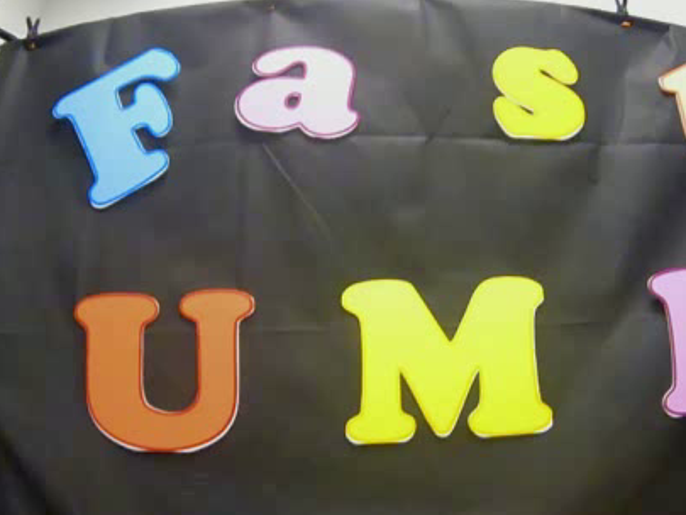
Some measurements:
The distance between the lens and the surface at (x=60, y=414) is seven hundred ninety-five millimetres.
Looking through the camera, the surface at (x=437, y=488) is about seven hundred seventy-eight millimetres away.
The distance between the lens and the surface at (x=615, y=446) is seven hundred ninety-one millimetres.
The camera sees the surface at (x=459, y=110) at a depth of nine hundred fifty-two millimetres.
